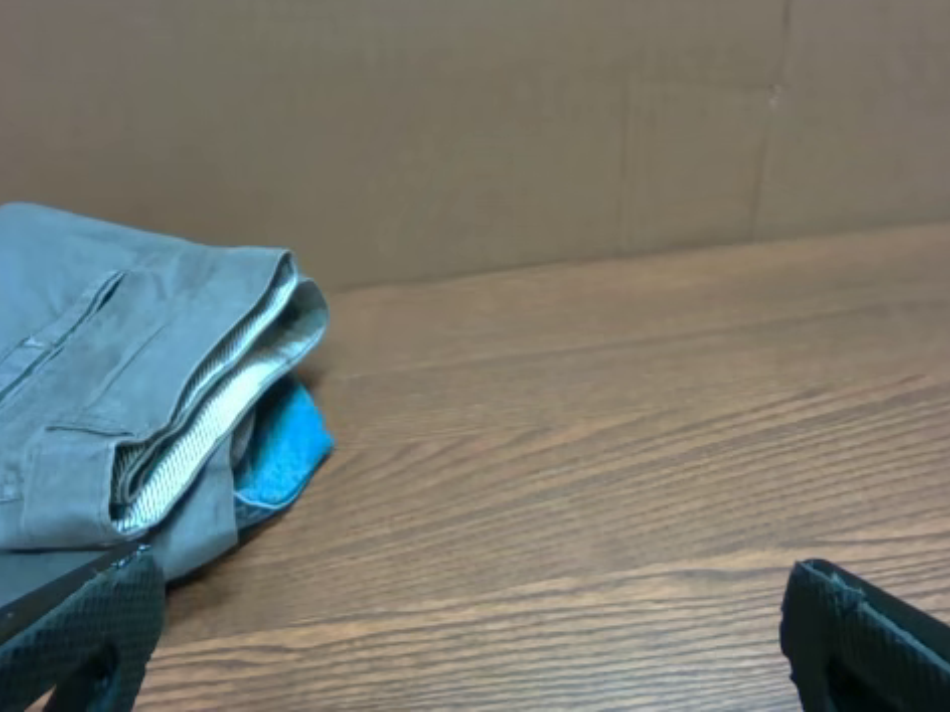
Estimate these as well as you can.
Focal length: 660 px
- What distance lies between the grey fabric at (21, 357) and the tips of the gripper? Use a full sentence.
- From the end effector fingertips to the grey fabric at (21, 357) it is 33.7 cm.
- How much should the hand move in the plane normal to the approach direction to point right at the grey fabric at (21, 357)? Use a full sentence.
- The alignment correction needed for the grey fabric at (21, 357) in the gripper's own frame is 23.6 cm left and 7.8 cm down.
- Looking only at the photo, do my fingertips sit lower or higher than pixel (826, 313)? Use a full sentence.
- The fingertips are lower in the photo.
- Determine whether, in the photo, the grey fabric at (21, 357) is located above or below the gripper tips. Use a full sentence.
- The grey fabric at (21, 357) appears above the gripper tips in the photo.
